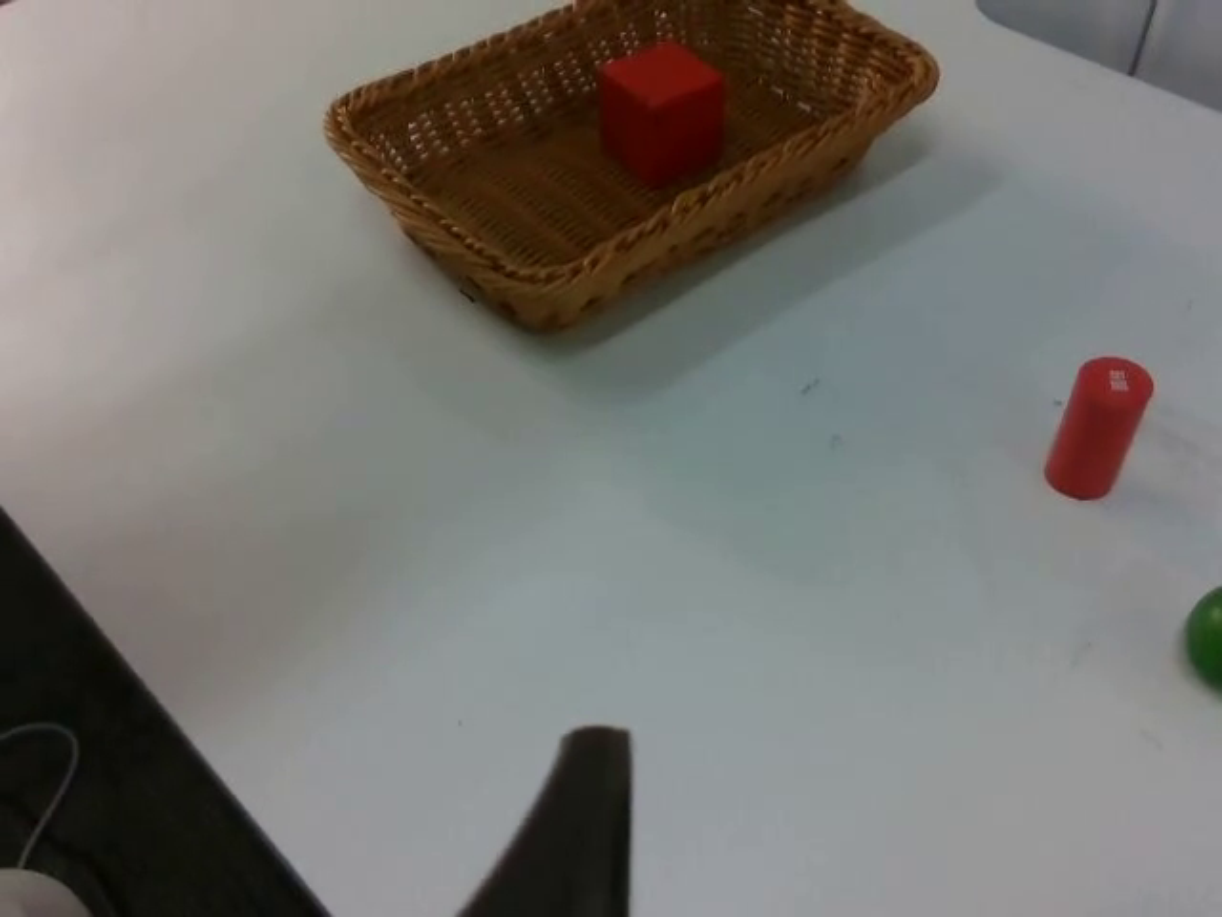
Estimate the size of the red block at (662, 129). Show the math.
True size ≈ 7.4 cm
Edge pixels: (662, 44), (662, 184)
Size in the image = 184 − 44 = 140 px
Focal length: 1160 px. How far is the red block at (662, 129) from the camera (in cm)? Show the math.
Depth = focal length × true size ÷ size in the image = 1160 × 7.4 ÷ 140 = 61.3 cm
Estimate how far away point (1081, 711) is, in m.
0.439
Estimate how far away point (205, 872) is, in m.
1.261
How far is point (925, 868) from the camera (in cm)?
40.0
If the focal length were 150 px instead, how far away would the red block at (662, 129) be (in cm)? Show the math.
Depth = focal length × true size ÷ size in the image = 150 × 7.4 ÷ 140 = 7.9 cm
